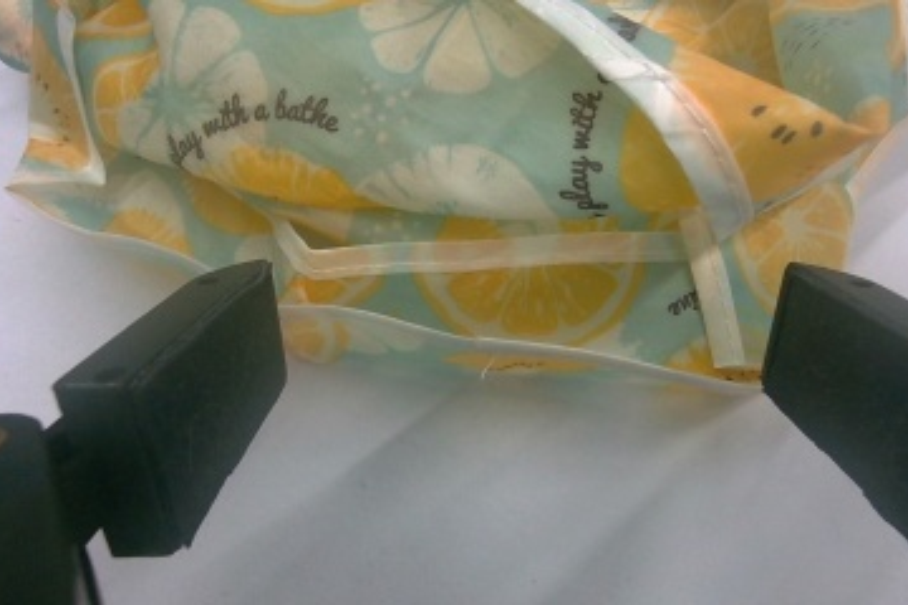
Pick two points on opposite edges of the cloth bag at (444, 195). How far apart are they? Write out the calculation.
Real span ≈ 20.7 cm
Opposite edges: (18, 195), (851, 195)
Span in the image = 851 - 18 = 833 px
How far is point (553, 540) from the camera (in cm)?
11.2
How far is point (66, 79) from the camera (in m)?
0.138
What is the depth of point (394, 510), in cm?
11.4
